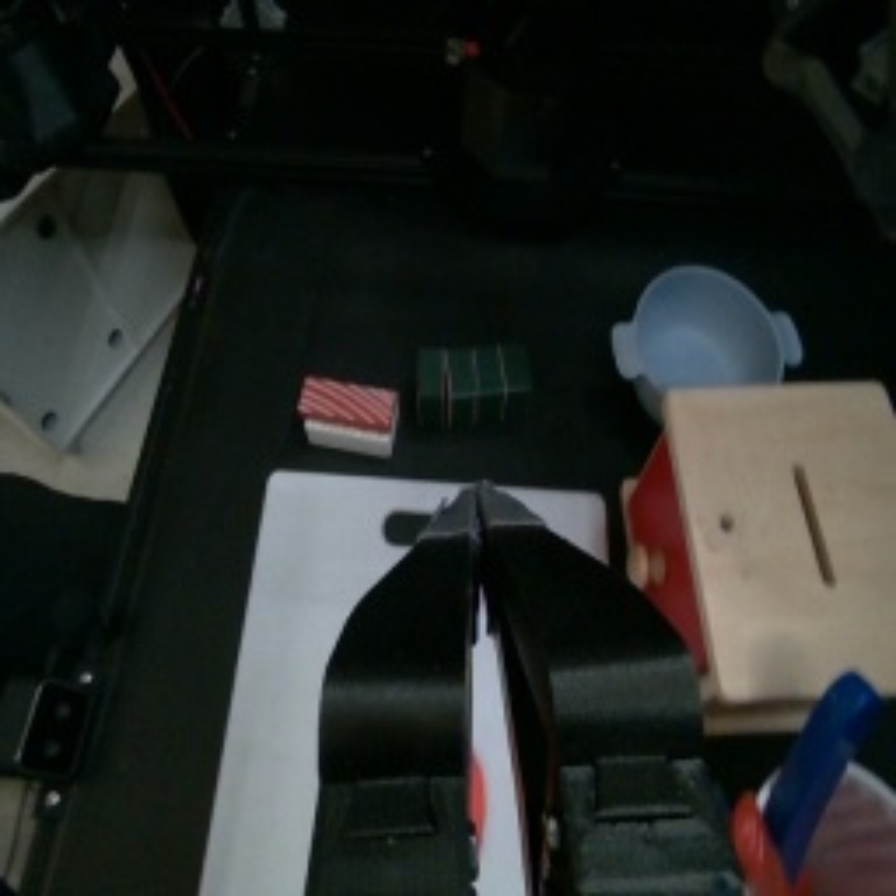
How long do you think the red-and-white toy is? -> 7.8 centimetres.
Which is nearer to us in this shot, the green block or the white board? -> The white board.
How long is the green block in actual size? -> 9.3 centimetres.
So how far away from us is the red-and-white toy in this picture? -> 43.5 centimetres.
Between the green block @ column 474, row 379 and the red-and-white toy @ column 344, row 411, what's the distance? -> 10.5 centimetres.
